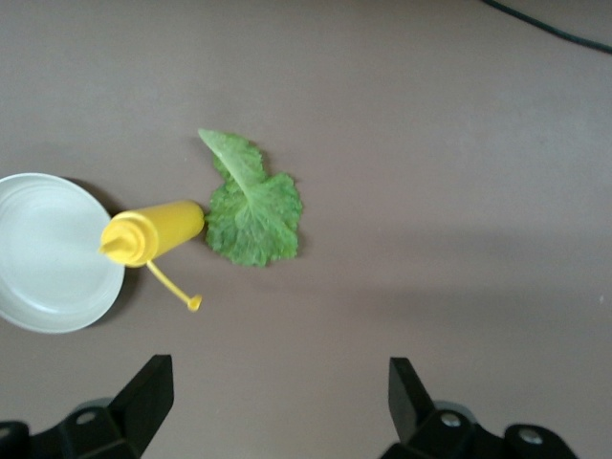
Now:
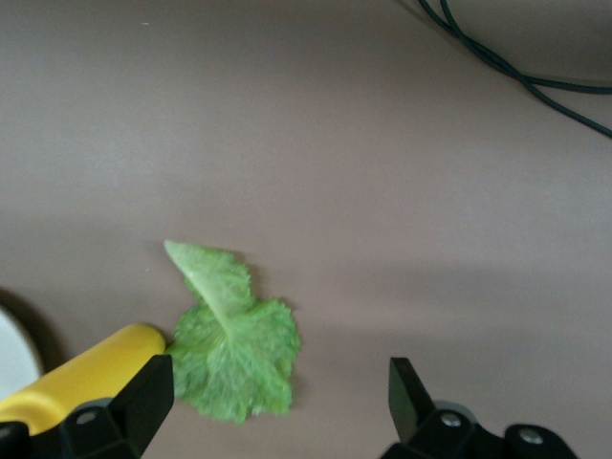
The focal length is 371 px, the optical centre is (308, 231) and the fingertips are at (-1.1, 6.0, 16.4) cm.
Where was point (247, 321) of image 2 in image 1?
[261, 188]
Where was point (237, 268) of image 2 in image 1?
[251, 150]
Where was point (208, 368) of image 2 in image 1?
[236, 226]
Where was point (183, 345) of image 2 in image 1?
[216, 212]
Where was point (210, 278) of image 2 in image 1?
[233, 156]
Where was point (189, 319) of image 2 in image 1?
[220, 194]
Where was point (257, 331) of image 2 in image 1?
[270, 198]
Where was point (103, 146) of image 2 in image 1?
[142, 65]
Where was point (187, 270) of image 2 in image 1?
[216, 150]
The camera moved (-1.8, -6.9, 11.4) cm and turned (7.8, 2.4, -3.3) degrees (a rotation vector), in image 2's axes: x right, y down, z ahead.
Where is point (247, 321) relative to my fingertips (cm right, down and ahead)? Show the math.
Same point in image 1: (261, 188)
Lens distortion: small
With the camera's turn undone = (261, 188) rotated by (-7.8, -2.4, 3.3) degrees = (247, 235)
Disparity in y = 235 − 321 = -86 px
Pixels from centre = 235 − 231 = 4 px
Depth = (focal length × move down − pixels from centre × move ahead) / disparity = (371 × (-6.9) − 4 × 11.4) / (-86) = (-2559.9 − 45.6) / (-86) = -2605.5 / (-86) = 30.3 cm
Right of the camera = (x − centre x) × depth / focal length = (247 − 308) × 30.3 / 371 = -5.0 cm
Down from the camera = (y − centre y) × depth / focal length = (321 − 231) × 30.3 / 371 = 7.4 cm
From the fingertips = (right, down, depth) − fingertips = (-5.0, 7.4, 30.3) − (-1.1, 6.0, 16.4) = (-3.9, 1.4, 13.9) cm
If I closed now, would that point be between the fingertips? no
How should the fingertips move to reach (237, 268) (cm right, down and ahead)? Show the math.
Same point in image 1: (251, 150)
Lens distortion: small
With the camera's turn undone = (251, 150) rotated by (-7.8, -2.4, 3.3) degrees = (240, 198)
Disparity in y = 198 − 268 = -70 px
Pixels from centre = 198 − 231 = -33 px
Depth = (focal length × move down − pixels from centre × move ahead) / disparity = (371 × (-6.9) − (-33) × 11.4) / (-70) = (-2559.9 − (-376.2)) / (-70) = -2183.7 / (-70) = 31.2 cm
Right of the camera = (x − centre x) × depth / focal length = (237 − 308) × 31.2 / 371 = -6.0 cm
Down from the camera = (y − centre y) × depth / focal length = (268 − 231) × 31.2 / 371 = 3.1 cm
From the fingertips = (right, down, depth) − fingertips = (-6.0, 3.1, 31.2) − (-1.1, 6.0, 16.4) = (-4.9, -2.9, 14.8) cm
If I closed now, would that point be between the fingertips? no
